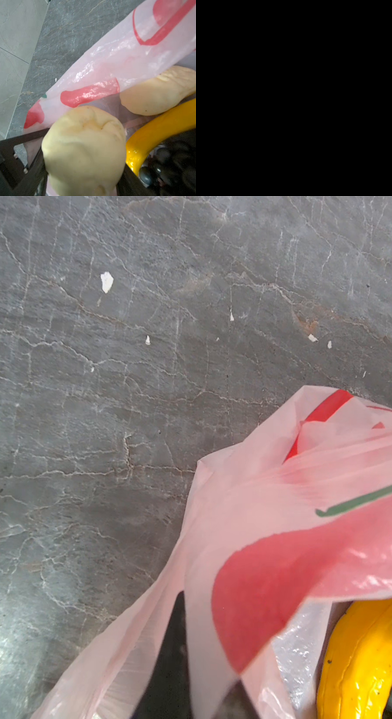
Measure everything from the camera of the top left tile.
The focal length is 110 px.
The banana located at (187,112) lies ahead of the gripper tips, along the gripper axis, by 1.4 in.
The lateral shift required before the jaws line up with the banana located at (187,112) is 4.5 in right.
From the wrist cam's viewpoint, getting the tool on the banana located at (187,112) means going up.
